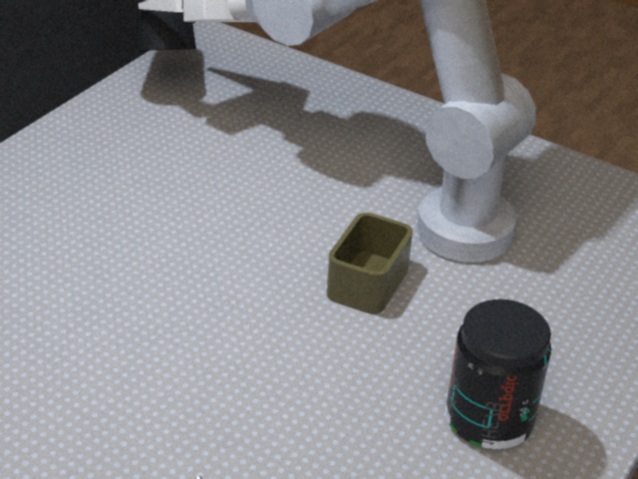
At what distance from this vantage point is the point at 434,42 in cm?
119.2

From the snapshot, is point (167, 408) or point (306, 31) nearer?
point (167, 408)

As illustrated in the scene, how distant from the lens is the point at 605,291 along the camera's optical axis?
1.269 meters

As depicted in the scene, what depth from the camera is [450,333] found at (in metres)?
1.206

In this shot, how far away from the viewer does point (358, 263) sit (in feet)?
4.212

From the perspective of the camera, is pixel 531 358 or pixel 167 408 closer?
pixel 531 358

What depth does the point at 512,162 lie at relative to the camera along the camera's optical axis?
57.41 inches

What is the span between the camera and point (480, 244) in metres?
1.278

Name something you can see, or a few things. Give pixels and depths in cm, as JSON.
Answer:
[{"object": "jar", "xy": [498, 373], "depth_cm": 101.8}]

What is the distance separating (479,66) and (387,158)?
0.289 meters

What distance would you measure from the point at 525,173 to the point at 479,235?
0.636 feet

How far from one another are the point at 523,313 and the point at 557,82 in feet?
7.136

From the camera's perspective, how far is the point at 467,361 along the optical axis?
1.033m

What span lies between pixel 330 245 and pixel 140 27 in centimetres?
38.8

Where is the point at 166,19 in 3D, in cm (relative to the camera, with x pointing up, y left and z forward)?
(27.4, 19.0, 143.9)

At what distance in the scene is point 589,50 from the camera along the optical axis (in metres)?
3.267

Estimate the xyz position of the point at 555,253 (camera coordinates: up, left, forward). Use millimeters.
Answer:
(-16, -270, 1317)

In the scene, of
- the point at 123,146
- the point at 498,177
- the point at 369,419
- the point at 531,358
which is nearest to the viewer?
the point at 531,358
